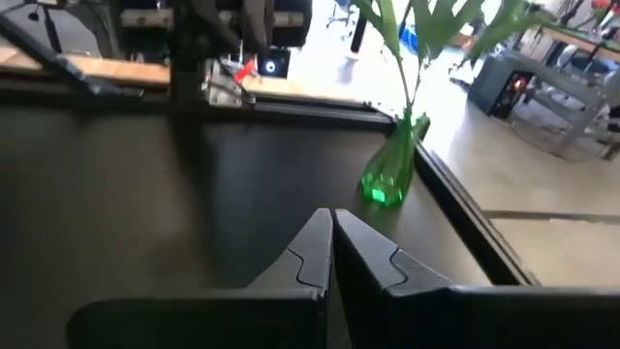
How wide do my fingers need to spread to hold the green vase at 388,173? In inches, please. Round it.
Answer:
2
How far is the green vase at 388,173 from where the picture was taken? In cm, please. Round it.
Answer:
40
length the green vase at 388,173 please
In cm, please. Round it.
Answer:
12
